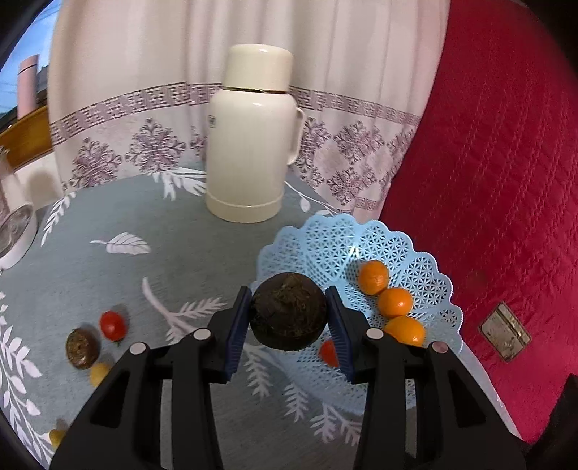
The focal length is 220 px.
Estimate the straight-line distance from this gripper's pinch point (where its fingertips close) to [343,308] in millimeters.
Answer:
44

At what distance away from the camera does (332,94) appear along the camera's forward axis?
1.816 ft

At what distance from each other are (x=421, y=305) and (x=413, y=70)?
865 mm

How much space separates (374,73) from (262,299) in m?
0.71

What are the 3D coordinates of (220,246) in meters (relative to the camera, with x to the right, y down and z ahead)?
(-0.083, 0.011, 0.272)

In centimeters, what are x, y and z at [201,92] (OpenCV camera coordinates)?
(-18.6, -31.4, 38.3)

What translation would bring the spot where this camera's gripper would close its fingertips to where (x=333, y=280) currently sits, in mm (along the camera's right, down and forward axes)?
(54, 16, 121)

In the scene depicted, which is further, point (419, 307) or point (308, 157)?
point (308, 157)

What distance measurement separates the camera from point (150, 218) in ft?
0.94

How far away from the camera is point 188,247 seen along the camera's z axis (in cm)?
25.9

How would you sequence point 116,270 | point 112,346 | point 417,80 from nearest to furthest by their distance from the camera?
point 112,346, point 116,270, point 417,80

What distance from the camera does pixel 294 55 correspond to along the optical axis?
1.342 feet

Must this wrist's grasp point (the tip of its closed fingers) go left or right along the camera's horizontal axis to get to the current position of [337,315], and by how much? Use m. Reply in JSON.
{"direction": "right", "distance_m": 0.023}

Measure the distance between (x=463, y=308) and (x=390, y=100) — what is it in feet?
2.86

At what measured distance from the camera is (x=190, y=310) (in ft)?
0.64

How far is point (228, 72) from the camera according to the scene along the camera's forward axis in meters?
0.21

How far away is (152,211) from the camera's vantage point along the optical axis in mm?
298

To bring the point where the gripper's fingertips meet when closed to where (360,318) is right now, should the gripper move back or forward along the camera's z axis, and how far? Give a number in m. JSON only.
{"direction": "back", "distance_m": 0.041}

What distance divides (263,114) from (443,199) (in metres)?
0.87

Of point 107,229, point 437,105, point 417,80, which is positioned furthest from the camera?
point 437,105

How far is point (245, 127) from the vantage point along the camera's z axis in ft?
0.78

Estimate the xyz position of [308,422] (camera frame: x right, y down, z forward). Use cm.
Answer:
(1.8, 15.0, 13.3)

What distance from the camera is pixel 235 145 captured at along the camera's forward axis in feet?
0.82

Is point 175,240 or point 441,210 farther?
point 441,210

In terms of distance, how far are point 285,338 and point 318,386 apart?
7.0 cm

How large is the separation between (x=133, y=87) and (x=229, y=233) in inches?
14.78
